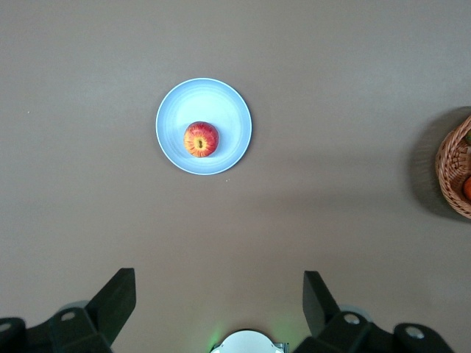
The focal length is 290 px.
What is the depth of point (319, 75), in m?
0.589
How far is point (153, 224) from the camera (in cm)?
66.4
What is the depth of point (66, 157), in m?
0.632
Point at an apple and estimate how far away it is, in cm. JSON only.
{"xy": [202, 136], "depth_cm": 55.4}
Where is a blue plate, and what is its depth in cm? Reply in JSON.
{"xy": [210, 101], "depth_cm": 59.7}
